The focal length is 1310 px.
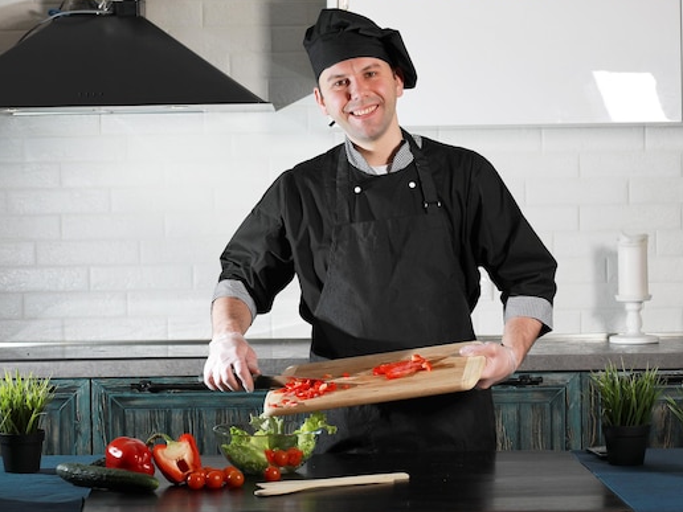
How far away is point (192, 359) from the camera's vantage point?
4661mm

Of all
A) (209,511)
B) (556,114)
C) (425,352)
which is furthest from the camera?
(556,114)

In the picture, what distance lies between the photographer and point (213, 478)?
9.08 ft

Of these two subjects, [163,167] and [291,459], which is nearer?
[291,459]

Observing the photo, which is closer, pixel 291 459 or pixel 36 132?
pixel 291 459

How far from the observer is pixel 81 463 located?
294 centimetres

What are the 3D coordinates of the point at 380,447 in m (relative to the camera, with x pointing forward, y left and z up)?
(3.30, -0.10, -0.48)

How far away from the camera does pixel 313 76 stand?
524 centimetres

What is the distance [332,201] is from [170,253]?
6.31 ft

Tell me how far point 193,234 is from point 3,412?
239 cm

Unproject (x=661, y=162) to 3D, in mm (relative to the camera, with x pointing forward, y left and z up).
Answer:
(5314, -1290, 379)

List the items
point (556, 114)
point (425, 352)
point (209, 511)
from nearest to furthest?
point (209, 511) → point (425, 352) → point (556, 114)

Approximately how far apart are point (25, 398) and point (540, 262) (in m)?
1.34

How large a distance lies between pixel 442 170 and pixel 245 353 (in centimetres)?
79

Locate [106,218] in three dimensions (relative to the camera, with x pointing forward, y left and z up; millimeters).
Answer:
(5330, 956, 151)

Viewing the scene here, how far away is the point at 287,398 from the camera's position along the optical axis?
2999 millimetres

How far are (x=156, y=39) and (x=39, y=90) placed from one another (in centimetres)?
49

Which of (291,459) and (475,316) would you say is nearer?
(291,459)

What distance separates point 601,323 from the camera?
5.34 meters

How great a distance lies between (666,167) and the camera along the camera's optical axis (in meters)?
5.31

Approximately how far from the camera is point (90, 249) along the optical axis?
5.33 meters

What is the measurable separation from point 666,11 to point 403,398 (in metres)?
2.38

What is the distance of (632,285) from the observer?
5067mm
